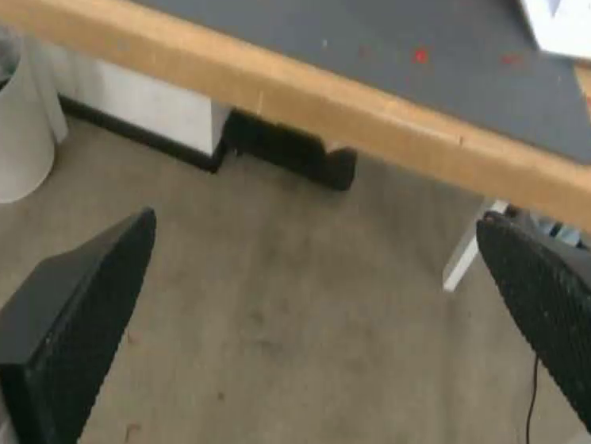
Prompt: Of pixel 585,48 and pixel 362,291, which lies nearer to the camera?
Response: Pixel 585,48.

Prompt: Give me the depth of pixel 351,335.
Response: 1061mm.

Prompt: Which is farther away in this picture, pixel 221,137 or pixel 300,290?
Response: Pixel 221,137.

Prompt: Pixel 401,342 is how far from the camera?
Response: 1080mm.

